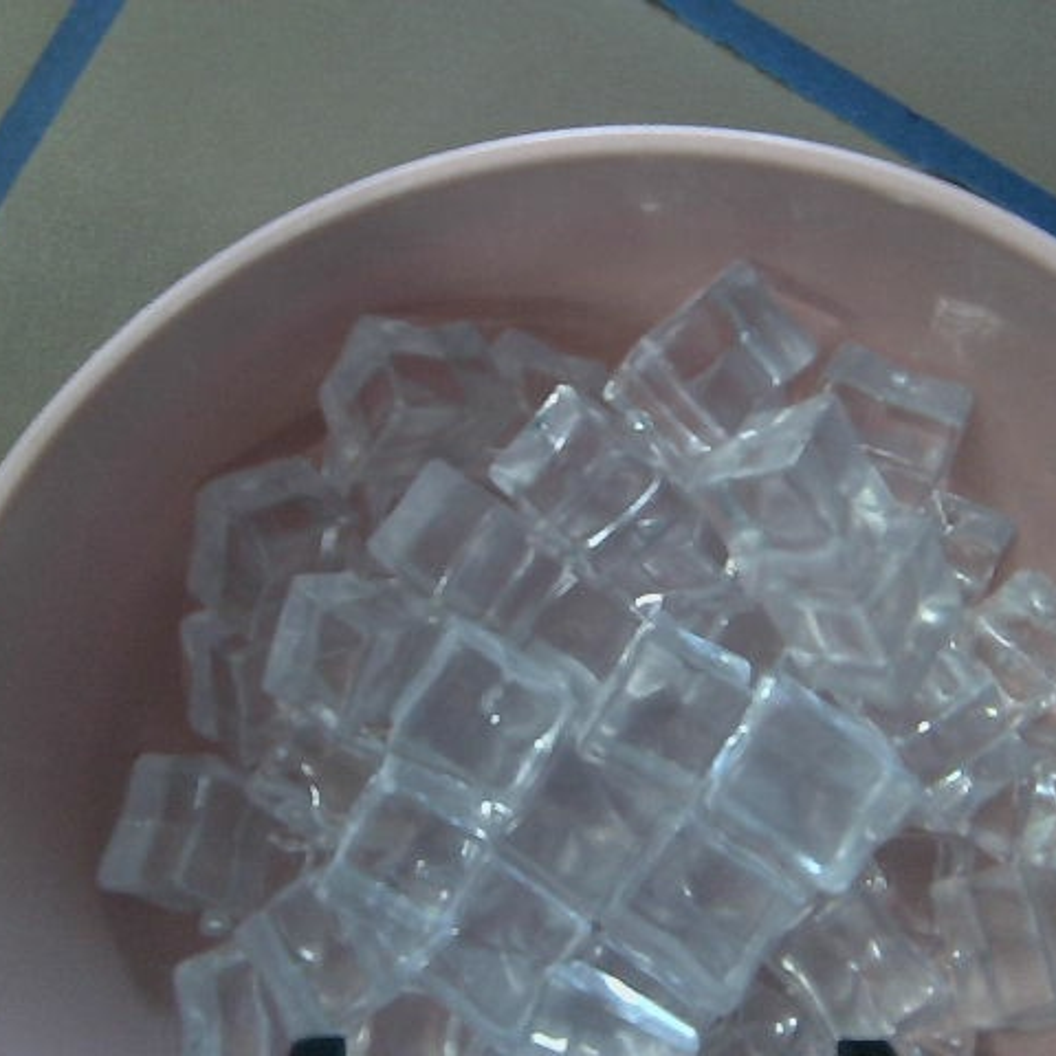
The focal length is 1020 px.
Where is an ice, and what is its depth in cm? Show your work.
Pixel: (711, 364)
Opposite edges: (638, 426), (783, 311)
Span in pixels = √((783 − 638)² + (426 − 311)²) = 185 px
Physical span ≈ 2.8 cm
Distance = focal length × physical span / span in pixels = 1020 × 2.8 / 185 = 15.4 cm
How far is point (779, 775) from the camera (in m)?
0.158
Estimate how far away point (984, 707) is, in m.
0.169
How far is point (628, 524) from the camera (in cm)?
16.6
